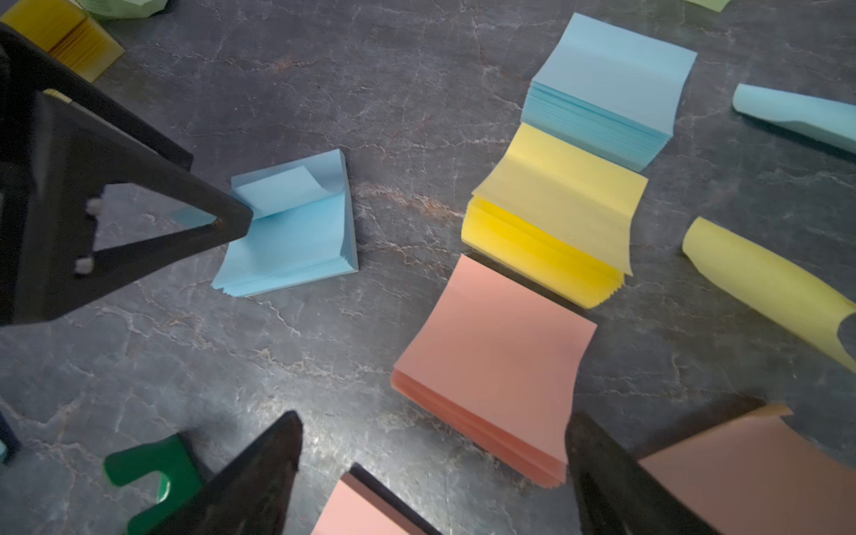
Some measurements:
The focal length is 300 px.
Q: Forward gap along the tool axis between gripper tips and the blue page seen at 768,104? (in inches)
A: Around 5.2 inches to go.
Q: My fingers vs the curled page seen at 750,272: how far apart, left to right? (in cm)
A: About 16.1 centimetres to the right, I think.
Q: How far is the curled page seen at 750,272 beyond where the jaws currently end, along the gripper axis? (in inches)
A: About 2.8 inches along the axis.
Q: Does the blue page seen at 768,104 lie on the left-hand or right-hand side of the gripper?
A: That's right.
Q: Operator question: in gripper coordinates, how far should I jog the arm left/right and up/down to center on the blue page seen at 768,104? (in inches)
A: It's 7.7 inches to the right and 3.4 inches up.
